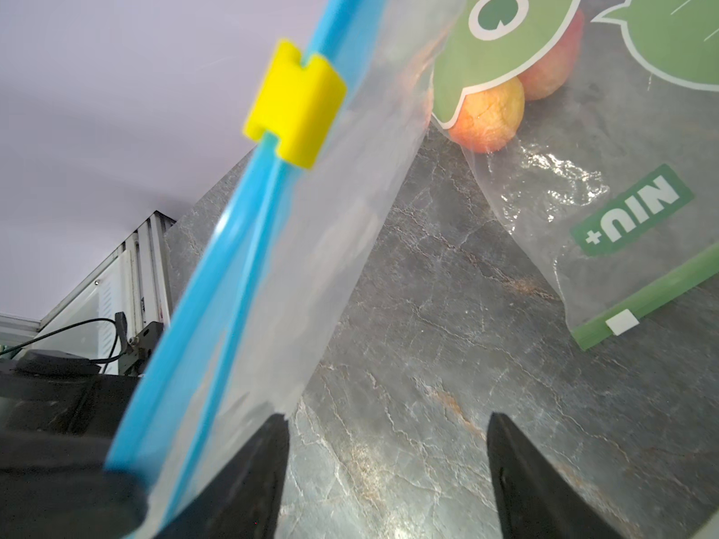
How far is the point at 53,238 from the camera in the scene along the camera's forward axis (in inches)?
20.26

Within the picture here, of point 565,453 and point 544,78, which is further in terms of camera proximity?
point 544,78

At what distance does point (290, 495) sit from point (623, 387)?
259mm

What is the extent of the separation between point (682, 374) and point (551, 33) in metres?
0.229

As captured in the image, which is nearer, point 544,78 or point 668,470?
point 668,470

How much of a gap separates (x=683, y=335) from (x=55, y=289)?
0.830 meters

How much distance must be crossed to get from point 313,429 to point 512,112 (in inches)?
11.75

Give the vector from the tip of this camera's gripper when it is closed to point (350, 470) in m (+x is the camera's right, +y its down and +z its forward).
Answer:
(-0.015, 0.099, 0.146)

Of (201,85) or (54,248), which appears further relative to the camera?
(54,248)

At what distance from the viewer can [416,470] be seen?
0.219m

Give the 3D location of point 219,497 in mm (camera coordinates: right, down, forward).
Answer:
(-29, 44, 66)

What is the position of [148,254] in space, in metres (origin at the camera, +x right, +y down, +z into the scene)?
(-0.331, -0.024, 0.510)

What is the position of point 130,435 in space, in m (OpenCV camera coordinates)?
(-0.049, 0.033, 0.071)

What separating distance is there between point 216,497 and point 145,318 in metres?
0.464

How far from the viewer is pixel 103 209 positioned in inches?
20.13

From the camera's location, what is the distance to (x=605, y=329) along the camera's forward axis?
176 mm

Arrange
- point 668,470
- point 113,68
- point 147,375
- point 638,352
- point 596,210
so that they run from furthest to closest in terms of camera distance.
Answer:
point 113,68 → point 596,210 → point 638,352 → point 668,470 → point 147,375

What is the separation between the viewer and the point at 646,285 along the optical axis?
17.3 cm

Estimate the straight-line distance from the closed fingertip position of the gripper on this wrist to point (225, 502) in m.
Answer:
0.048

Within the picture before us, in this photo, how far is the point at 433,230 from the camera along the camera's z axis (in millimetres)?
282

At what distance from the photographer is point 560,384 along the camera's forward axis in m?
0.194

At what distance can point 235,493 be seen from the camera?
68 mm

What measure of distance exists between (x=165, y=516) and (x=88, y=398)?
0.974 ft

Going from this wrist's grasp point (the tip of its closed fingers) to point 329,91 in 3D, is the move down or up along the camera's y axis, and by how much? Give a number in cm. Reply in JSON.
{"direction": "up", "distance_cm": 8.1}

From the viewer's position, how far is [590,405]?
18.3 cm

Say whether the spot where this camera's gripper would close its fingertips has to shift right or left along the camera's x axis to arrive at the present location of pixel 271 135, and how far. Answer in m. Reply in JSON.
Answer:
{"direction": "left", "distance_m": 0.026}

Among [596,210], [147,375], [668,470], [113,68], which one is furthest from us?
[113,68]
